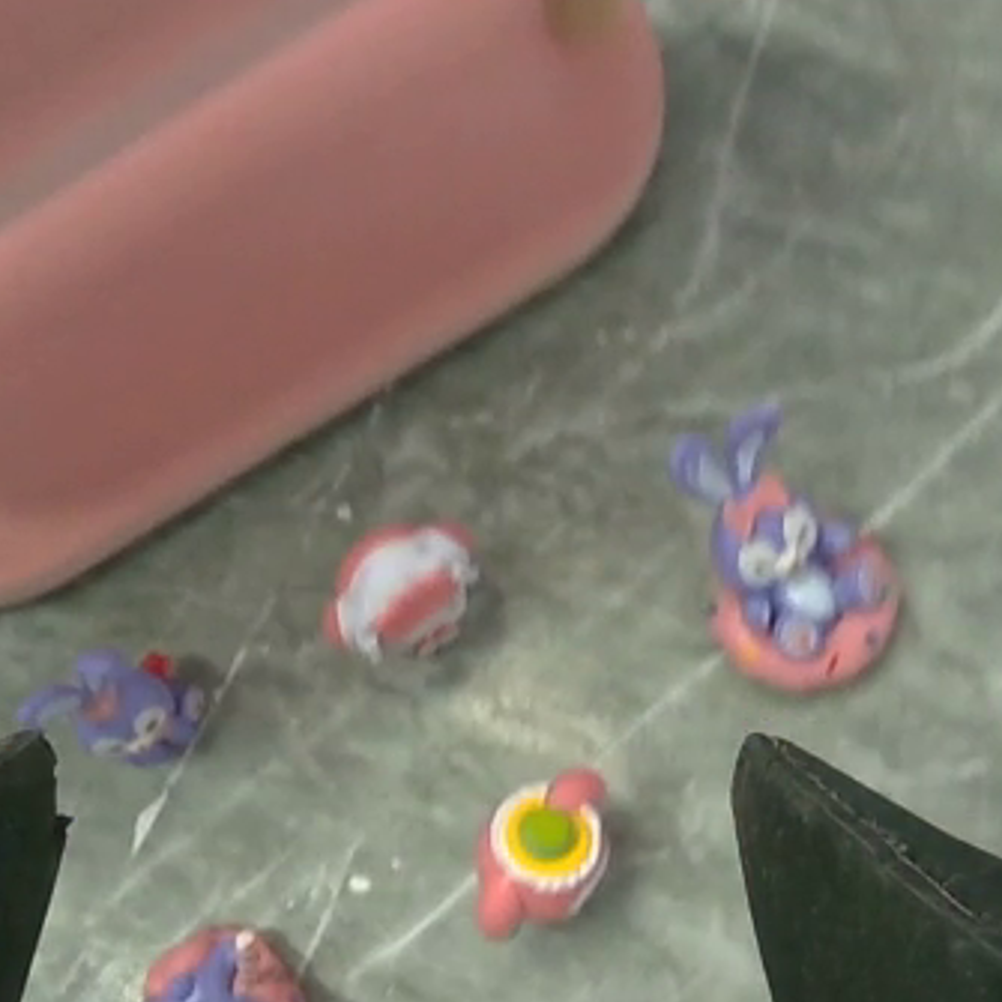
- Give your best guess for how wide the pink toy at pixel (542,841) is.
- about 3.9 cm
- Please give distance of the pink toy at pixel (542,841) from the purple toy at pixel (136,713).
- about 15.1 cm
- Need the closer of the purple toy at pixel (136,713) and the pink board at pixel (163,177) to the camera.
- the purple toy
